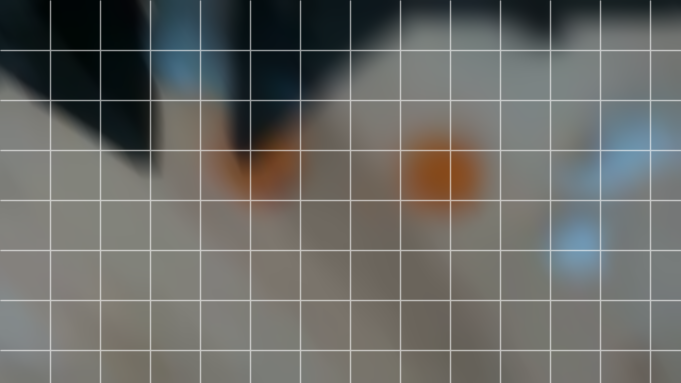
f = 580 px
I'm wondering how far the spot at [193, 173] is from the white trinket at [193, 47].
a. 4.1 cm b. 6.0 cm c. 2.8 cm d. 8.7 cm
d.
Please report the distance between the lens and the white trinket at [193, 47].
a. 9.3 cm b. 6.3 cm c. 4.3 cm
a.
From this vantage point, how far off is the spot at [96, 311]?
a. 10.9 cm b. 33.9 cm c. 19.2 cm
c.
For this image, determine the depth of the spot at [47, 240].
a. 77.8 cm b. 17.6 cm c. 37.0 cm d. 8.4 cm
b.
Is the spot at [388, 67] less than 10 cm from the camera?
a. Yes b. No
b.
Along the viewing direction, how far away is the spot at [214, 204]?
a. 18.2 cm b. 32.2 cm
a.
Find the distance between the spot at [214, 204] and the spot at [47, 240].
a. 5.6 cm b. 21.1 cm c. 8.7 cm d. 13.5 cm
a.
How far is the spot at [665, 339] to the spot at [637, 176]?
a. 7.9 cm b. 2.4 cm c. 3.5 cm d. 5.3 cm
a.
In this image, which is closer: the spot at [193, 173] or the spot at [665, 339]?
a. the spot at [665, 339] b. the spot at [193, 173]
b.
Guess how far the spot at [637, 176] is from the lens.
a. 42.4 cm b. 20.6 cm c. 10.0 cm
b.
